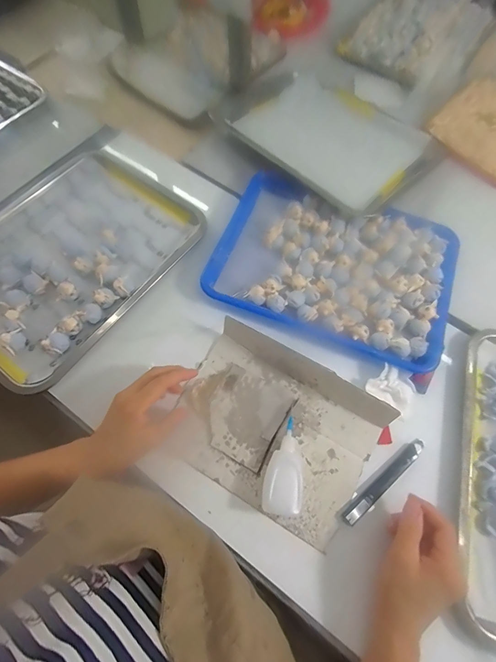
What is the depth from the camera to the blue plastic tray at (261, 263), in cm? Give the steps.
Edges: (220, 237), (448, 313)
Real size across the view ≈ 35.0 cm
Apparent size = √((448 − 220)² + (313 − 237)²) = 240 px
Focal length ≈ 340 px
Distance = focal length × real size ÷ apparent size = 340 × 35.0 ÷ 240 = 49.6 cm
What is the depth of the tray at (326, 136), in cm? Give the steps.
Edges: (251, 84), (404, 191)
Real size across the view ≈ 32.4 cm
Apparent size = √((404 − 251)² + (191 − 84)²) = 187 px
Distance = focal length × real size ÷ apparent size = 340 × 32.4 ÷ 187 = 58.9 cm
